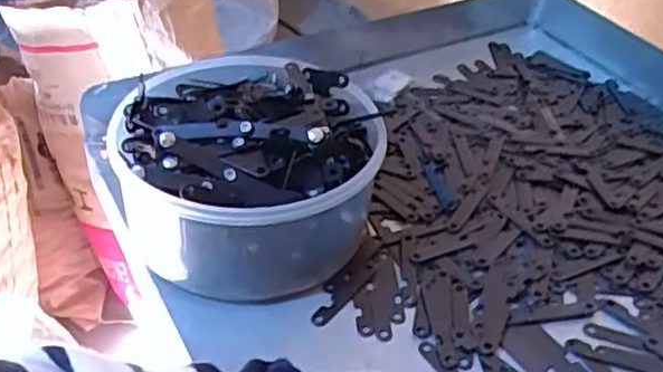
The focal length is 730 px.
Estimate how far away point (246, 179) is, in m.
0.374
